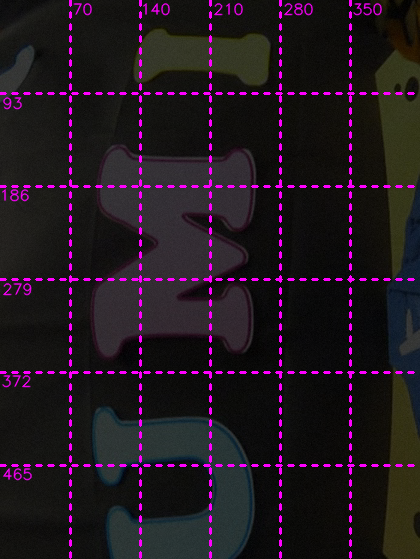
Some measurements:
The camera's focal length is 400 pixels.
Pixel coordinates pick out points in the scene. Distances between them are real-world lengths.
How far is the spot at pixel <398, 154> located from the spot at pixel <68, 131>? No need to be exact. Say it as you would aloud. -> seventy-one centimetres
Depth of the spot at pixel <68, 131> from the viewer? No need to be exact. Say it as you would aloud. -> sixty-four centimetres
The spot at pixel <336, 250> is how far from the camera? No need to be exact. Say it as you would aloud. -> sixty-eight centimetres
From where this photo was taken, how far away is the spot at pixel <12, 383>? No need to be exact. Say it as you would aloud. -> fifty-eight centimetres
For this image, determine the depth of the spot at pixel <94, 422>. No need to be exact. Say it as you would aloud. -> fifty-eight centimetres
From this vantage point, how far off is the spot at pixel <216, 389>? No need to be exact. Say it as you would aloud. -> sixty-two centimetres
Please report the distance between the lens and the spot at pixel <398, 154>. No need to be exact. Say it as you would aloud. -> sixty-nine centimetres
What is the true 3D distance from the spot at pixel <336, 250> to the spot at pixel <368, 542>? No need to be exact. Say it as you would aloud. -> sixty-three centimetres
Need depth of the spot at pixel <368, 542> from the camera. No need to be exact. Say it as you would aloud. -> sixty-two centimetres
